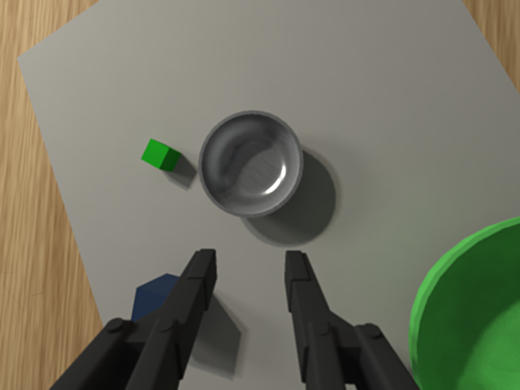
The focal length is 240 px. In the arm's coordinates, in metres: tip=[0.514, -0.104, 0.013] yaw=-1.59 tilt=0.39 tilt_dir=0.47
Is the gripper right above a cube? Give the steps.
Cube: at (161, 155)
Going straight down, the gripper lands at: (276, 238)
Offset right in the image ≈ -0.104 m
Offset up in the image ≈ 0.074 m
Image right, in the arm's axes = (cos(yaw), sin(yaw)) = (cos(-1.59), sin(-1.59)) = (-0.019, -1.000)
Image up, in the arm's axes = (-sin(yaw), cos(yaw)) = (1.000, -0.019)
Move = offset right · image right + offset up · image up = -0.104 · (-0.019, -1.000) + 0.074 · (1.000, -0.019) = (0.076, 0.103) m
Goal = tip + move = (0.514, -0.104) + (0.076, 0.103) = (0.590, -0.001) m
Length of the move = √(0.076² + 0.103²) = 0.128 m
Lined up (within 0.02 m)? 0.128 ≥ 0.02, so no
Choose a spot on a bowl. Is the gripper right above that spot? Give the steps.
Bowl: at (250, 163)
Going straight down, the gripper lands at: (276, 238)
Offset right in the image ≈ -0.024 m
Offset up in the image ≈ 0.069 m
Image right, in the arm's axes = (cos(yaw), sin(yaw)) = (cos(-1.59), sin(-1.59)) = (-0.019, -1.000)
Image up, in the arm's axes = (-sin(yaw), cos(yaw)) = (1.000, -0.019)
Move = offset right · image right + offset up · image up = -0.024 · (-0.019, -1.000) + 0.069 · (1.000, -0.019) = (0.069, 0.023) m
Goal = tip + move = (0.514, -0.104) + (0.069, 0.023) = (0.583, -0.081) m
Length of the move = √(0.069² + 0.023²) = 0.073 m
Lined up (within 0.02 m)? 0.073 ≥ 0.02, so no
